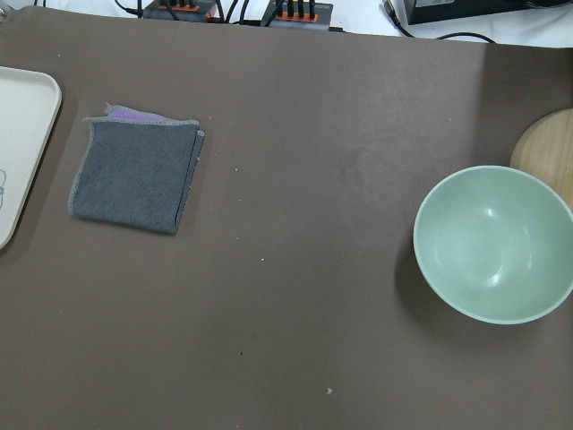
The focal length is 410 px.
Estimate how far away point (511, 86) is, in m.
0.435
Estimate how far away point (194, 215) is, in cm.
43.8
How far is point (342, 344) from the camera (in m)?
0.391
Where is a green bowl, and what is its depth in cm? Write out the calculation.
Position in the image: (494, 228)
Edges: (493, 166), (493, 322)
Size in the image = 322 − 166 = 156 px
Actual size ≈ 13.3 cm
Distance from the camera = focal length × actual size / size in the image = 410 × 13.3 / 156 = 35.0 cm
